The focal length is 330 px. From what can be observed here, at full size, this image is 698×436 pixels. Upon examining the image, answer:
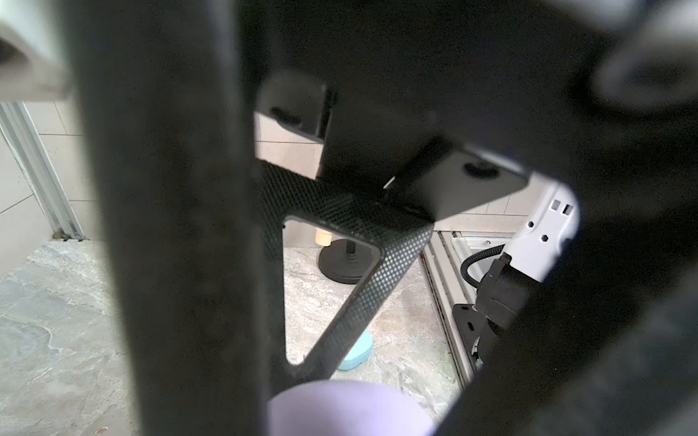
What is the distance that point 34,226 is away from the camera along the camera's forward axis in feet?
1.97

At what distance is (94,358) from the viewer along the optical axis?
1.307 ft

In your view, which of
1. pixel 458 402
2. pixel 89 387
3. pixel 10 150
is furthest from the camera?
pixel 10 150

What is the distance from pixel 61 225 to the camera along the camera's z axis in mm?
644

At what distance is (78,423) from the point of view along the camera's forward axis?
0.33 m

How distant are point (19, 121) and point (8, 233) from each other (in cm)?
18.1

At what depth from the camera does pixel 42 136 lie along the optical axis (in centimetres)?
58.6

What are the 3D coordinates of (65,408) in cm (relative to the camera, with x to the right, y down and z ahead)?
(-32.3, 20.2, 34.3)

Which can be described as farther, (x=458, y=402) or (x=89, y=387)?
(x=89, y=387)

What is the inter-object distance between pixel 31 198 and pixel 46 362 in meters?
0.36

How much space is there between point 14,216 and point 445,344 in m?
0.76

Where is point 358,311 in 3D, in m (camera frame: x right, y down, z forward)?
(0.003, 0.031, 0.109)

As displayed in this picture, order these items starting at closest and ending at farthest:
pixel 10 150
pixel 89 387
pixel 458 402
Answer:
pixel 458 402, pixel 89 387, pixel 10 150

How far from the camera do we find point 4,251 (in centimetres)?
54.6

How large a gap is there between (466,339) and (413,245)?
1.226 feet

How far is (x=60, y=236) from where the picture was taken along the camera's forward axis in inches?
25.45

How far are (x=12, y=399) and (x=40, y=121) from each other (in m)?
0.44

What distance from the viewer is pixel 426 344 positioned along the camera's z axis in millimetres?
442

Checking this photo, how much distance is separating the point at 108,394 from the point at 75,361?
7.9 cm

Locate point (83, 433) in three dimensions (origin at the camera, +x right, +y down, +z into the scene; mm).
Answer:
(-285, 216, 321)

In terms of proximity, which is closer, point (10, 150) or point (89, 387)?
point (89, 387)

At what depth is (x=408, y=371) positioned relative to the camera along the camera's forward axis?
1.326 feet
